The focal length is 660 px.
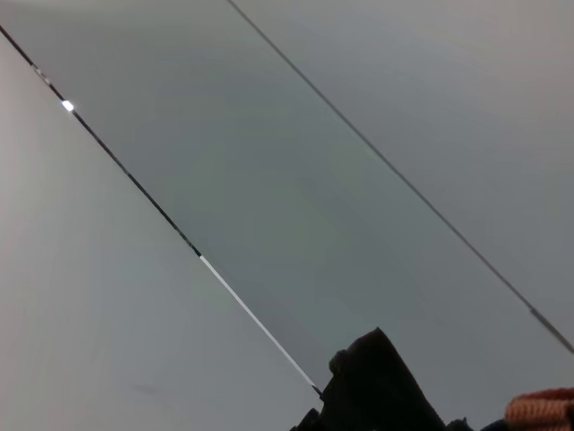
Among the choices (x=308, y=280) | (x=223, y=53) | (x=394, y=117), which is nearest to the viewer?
(x=394, y=117)

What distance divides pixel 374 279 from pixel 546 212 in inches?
8.54

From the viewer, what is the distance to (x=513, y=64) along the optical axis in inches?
16.15

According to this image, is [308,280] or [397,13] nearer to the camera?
[397,13]

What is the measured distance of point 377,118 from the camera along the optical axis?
1.704ft

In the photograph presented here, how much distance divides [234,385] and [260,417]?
0.051m

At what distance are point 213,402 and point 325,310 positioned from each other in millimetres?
197

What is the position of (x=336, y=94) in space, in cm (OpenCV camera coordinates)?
(4.0, -9.9, 53.9)

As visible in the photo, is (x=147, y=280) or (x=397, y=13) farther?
(x=147, y=280)

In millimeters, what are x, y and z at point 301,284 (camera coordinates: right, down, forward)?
(17, 78, 743)

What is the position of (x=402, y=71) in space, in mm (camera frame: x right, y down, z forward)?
(84, -104, 476)

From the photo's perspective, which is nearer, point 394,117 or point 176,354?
point 394,117

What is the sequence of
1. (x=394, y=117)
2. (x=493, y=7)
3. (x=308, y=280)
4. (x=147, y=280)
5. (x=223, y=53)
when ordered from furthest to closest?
(x=147, y=280), (x=308, y=280), (x=223, y=53), (x=394, y=117), (x=493, y=7)

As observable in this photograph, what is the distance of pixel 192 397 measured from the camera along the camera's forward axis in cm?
80.9

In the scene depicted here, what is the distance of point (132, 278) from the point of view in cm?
85.3

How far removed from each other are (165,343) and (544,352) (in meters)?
0.472

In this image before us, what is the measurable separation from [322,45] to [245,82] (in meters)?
0.120

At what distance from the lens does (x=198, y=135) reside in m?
0.730

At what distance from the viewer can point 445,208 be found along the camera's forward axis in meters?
0.518

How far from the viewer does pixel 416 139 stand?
1.646ft

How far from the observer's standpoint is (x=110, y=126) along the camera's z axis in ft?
2.880

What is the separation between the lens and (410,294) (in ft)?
2.003

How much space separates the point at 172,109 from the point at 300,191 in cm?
19.3
